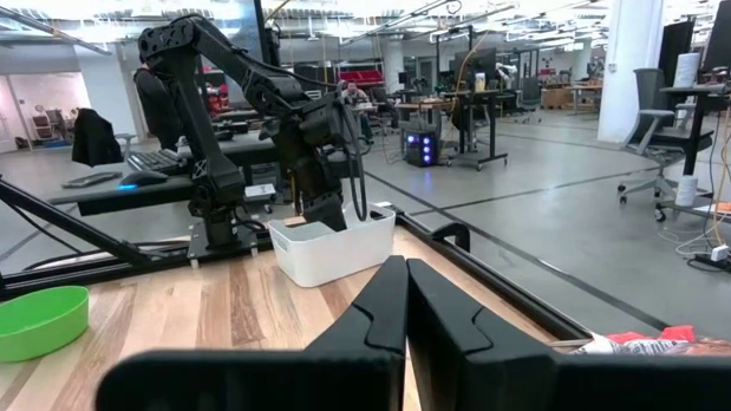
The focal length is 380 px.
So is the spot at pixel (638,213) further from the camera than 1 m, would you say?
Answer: Yes.
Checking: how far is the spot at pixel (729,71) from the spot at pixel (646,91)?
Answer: 0.68 m.
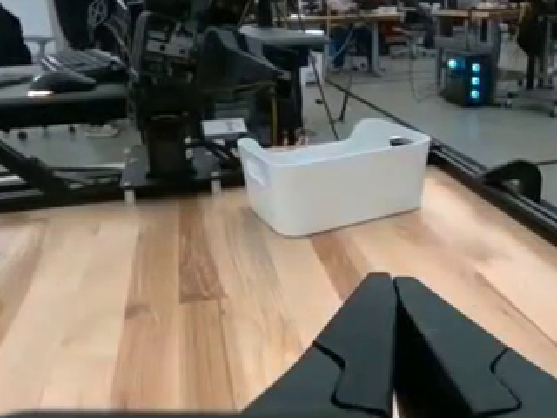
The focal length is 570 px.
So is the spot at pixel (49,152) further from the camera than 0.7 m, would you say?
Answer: Yes.
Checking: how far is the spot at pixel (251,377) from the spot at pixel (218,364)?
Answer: 0.03 m.
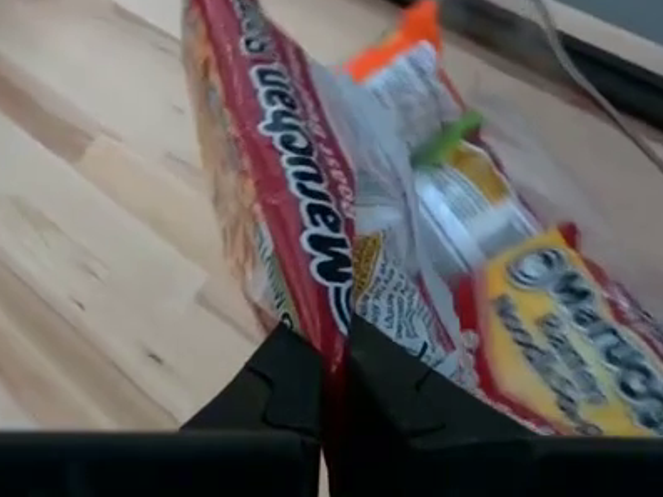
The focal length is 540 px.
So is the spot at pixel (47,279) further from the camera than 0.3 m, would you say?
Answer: Yes.
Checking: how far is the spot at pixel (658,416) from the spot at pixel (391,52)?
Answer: 0.17 m.
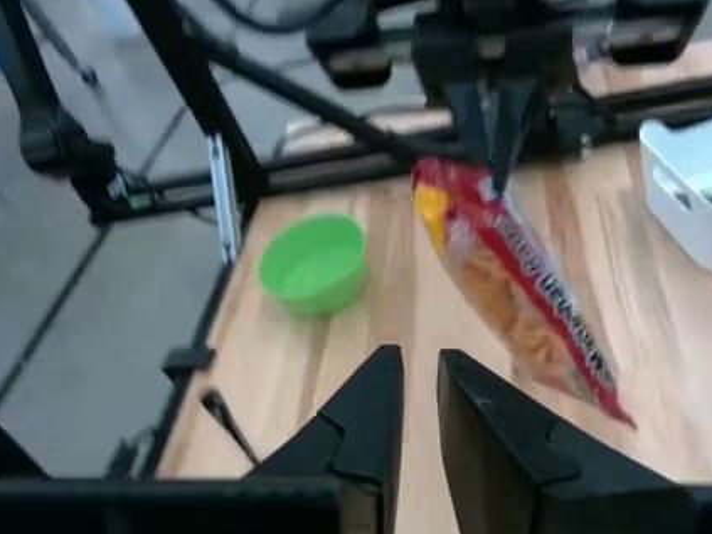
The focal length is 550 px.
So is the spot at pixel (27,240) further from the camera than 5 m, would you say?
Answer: No.
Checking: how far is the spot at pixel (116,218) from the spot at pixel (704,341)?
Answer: 0.76 m.
